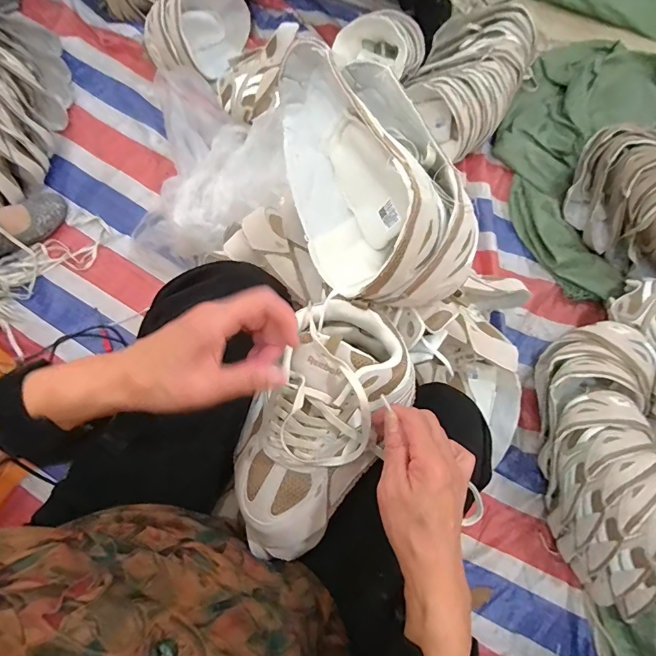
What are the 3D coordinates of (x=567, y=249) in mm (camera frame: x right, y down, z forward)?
(512, -168, 867)

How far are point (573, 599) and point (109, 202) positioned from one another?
1.236 metres

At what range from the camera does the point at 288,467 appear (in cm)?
37.6

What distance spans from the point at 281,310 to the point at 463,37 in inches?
38.34

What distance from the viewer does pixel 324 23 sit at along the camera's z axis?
41.71 inches

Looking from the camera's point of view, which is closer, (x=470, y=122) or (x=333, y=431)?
(x=333, y=431)

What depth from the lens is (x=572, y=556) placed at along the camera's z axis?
697 mm

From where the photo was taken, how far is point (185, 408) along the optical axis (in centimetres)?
27.3

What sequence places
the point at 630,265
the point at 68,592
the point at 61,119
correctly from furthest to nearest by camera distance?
the point at 61,119 → the point at 630,265 → the point at 68,592

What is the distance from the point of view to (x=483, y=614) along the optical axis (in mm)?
730

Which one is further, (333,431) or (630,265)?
(630,265)

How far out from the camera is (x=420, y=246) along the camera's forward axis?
33.4 centimetres

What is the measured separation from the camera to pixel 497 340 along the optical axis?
57.6cm

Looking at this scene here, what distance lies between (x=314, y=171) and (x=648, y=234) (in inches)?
29.18

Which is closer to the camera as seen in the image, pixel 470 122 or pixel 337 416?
pixel 337 416

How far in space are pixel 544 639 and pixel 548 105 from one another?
1146 mm

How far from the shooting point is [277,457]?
38.2 cm

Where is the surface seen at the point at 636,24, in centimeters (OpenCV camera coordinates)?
(86.8, -85.3, 113.9)

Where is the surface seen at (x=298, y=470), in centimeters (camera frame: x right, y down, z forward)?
(-2.8, 13.2, 37.6)

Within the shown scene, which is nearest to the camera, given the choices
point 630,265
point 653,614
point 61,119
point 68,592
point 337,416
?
point 68,592

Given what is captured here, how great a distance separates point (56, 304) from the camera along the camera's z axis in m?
0.877

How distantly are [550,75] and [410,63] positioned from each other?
411mm

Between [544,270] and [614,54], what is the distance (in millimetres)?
605
